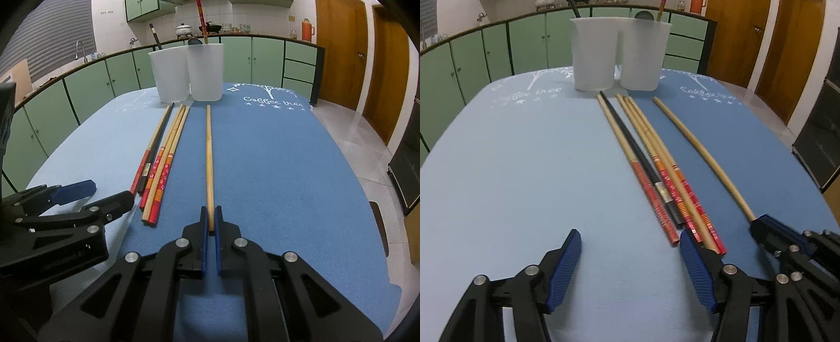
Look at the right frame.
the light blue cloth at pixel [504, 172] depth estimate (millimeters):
155
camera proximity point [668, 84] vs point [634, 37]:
point [634, 37]
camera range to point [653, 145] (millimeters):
190
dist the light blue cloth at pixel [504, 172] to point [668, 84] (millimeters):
310
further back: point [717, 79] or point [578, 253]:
point [717, 79]
